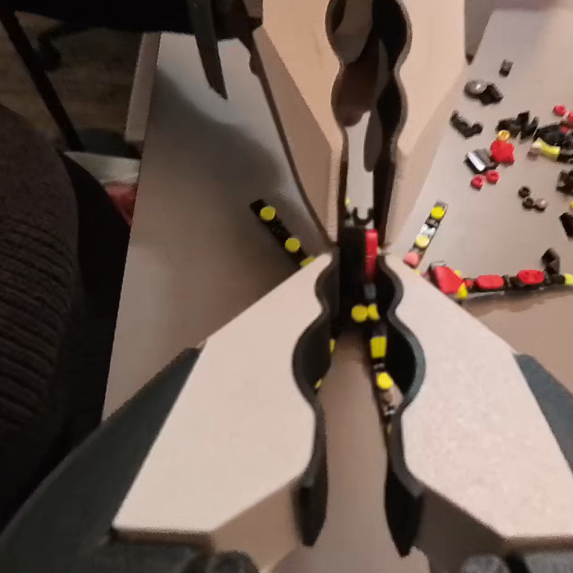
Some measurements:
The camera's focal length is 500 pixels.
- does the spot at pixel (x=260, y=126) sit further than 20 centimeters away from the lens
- yes
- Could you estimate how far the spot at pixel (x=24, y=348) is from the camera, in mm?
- Around 206 millimeters.
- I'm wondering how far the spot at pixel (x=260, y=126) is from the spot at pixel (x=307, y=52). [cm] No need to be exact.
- Approximately 20 centimeters.
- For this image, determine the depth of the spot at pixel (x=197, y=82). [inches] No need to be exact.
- Around 14 inches.
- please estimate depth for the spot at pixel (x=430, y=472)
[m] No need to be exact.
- 0.07 meters, roughly.
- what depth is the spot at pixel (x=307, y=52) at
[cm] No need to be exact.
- The depth is 14 centimeters.
